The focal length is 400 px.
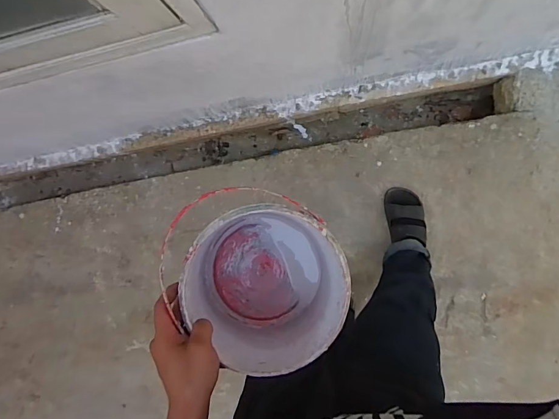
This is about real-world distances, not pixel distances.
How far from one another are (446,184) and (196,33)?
0.891m

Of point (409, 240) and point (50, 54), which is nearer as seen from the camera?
point (50, 54)

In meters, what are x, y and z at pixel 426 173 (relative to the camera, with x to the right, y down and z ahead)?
(0.461, -0.114, 1.249)

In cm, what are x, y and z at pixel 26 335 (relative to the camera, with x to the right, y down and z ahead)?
(-93.6, 46.7, 147.4)

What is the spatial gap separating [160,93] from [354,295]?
0.858 metres

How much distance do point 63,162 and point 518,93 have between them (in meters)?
1.559

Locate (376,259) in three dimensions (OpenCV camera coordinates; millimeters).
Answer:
(308, 161, 1268)

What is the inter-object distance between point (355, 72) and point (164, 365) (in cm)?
96.7

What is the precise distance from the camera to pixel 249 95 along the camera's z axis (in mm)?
1230

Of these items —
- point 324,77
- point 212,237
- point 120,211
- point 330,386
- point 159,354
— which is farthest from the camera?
point 120,211

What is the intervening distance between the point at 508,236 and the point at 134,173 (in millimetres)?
1334

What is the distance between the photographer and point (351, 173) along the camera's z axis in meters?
1.282

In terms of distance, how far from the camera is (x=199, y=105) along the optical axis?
1233mm

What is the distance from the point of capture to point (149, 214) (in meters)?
1.387

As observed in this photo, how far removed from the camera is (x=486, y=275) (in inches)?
49.13

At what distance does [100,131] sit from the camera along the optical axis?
137.1 cm

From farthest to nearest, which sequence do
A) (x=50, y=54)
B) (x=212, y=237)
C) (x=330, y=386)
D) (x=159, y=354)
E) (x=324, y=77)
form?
(x=324, y=77), (x=50, y=54), (x=212, y=237), (x=330, y=386), (x=159, y=354)

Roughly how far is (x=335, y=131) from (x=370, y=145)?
203mm

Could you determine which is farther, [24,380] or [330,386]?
[24,380]

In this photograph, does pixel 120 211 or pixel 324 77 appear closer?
pixel 324 77

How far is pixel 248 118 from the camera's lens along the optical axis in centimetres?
132.7

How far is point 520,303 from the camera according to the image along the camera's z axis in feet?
4.110

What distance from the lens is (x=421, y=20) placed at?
0.847 m
